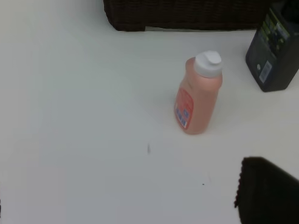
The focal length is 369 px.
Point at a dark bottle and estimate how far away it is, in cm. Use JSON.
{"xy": [274, 52], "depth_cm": 44.6}
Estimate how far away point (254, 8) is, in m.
0.521
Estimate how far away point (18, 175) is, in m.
0.404
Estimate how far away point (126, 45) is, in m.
0.540
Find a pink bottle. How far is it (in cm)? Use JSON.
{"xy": [198, 94], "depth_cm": 38.9}
